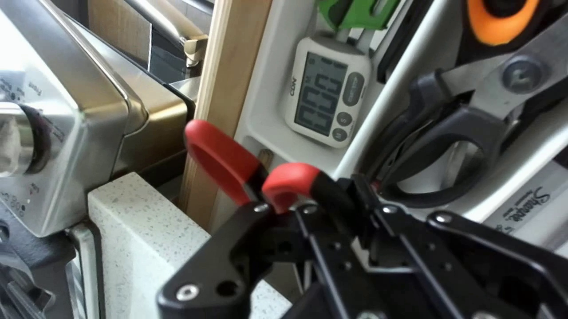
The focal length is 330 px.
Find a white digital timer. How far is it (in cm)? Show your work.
Location: (332, 65)
Edge pixels: (310, 137), (339, 41)
Size in the image = √((339 - 310)² + (137 - 41)²) = 100 px
Real size ≈ 8.2 cm
Depth = focal length × real size / size in the image = 330 × 8.2 / 100 = 27.1 cm
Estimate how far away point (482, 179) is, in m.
0.211
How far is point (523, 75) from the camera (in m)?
0.158
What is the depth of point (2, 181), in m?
0.245
